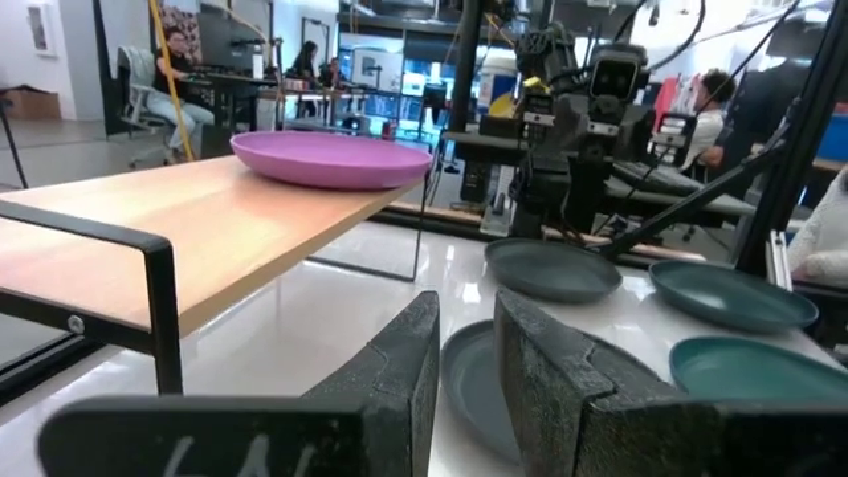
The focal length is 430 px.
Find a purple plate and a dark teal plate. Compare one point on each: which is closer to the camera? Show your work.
Purple plate: at (334, 164), depth ≈ 35.2 cm
Dark teal plate: at (725, 369), depth ≈ 43.7 cm
Depths: 35.2 < 43.7
Closer: purple plate
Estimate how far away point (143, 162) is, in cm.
388.9
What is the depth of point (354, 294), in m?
0.52
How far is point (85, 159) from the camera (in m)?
3.67
